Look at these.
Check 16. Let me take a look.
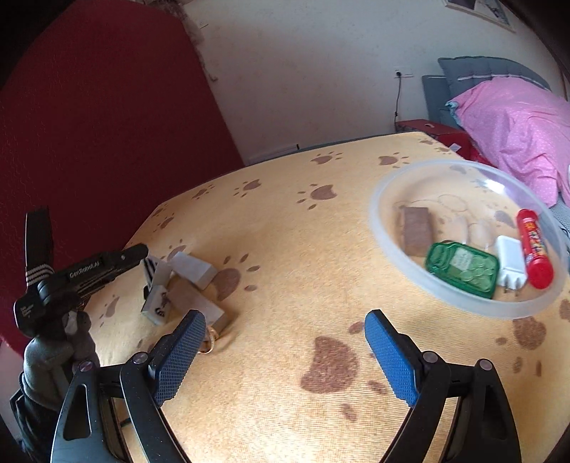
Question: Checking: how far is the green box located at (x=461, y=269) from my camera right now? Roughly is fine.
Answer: 125mm.

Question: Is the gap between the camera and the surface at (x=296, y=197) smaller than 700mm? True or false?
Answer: True.

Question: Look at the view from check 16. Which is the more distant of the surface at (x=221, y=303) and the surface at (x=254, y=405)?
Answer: The surface at (x=221, y=303).

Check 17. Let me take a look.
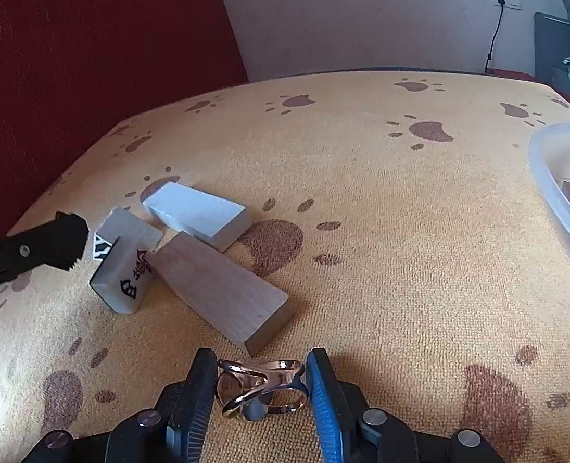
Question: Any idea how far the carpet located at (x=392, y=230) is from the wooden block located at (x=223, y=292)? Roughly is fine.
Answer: 97mm.

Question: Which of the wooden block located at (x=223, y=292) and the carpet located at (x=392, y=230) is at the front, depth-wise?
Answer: The wooden block.

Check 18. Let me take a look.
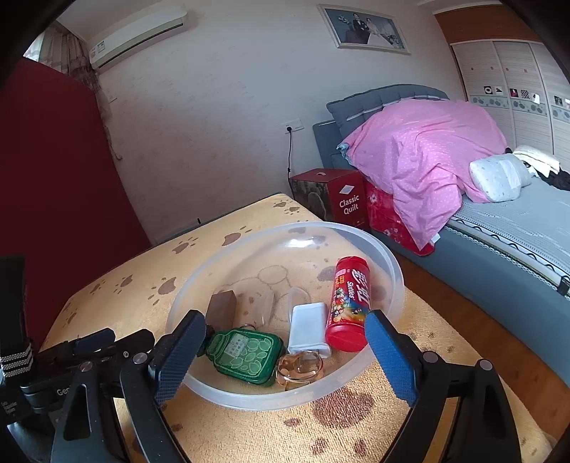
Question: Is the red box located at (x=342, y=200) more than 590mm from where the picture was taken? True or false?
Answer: True.

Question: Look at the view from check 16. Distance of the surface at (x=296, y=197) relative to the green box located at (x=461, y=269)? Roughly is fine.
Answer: 241mm.

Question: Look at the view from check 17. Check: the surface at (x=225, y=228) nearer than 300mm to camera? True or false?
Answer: True.

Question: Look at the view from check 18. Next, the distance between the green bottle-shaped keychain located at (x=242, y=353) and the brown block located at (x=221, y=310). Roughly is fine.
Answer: 69mm.

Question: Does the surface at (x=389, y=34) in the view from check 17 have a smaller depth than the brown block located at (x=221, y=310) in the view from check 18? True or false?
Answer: False.

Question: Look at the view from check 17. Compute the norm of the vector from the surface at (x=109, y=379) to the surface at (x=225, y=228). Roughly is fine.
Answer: 106mm.

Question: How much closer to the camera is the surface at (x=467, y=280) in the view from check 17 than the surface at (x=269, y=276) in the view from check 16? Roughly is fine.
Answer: 79mm.

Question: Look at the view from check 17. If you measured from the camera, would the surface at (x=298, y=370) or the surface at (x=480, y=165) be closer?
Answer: The surface at (x=298, y=370).

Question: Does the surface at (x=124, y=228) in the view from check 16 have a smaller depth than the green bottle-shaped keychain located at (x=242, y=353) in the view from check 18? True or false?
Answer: False.

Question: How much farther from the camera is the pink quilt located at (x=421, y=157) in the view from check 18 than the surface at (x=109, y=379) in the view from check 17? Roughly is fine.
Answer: 671mm.

